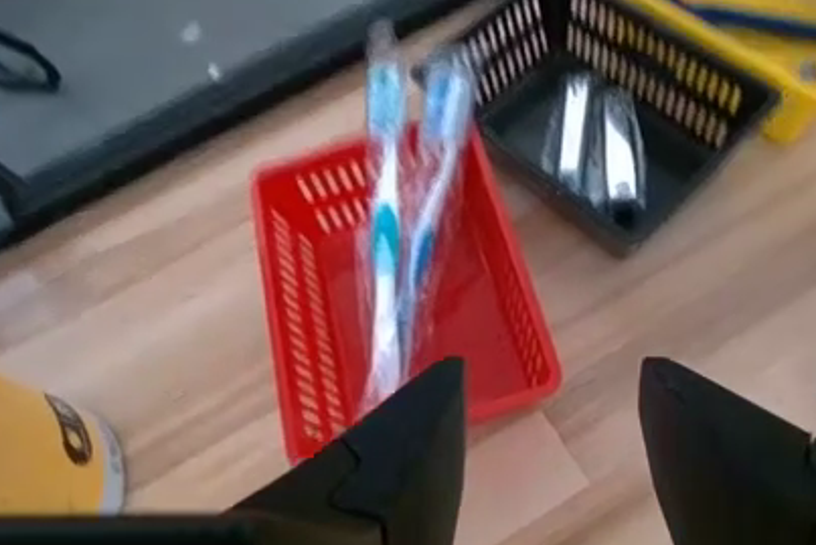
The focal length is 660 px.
Operator: Quick one, camera's view: which side of the dark razor at pixel <768, 21> is closer to the gripper, right or left?
Options: right | left
Robot: left
Operator: To approach the dark razor at pixel <768, 21> from its side facing toward the gripper, should you come in from the right or left, in the camera's view?
Options: left | right
Robot: left
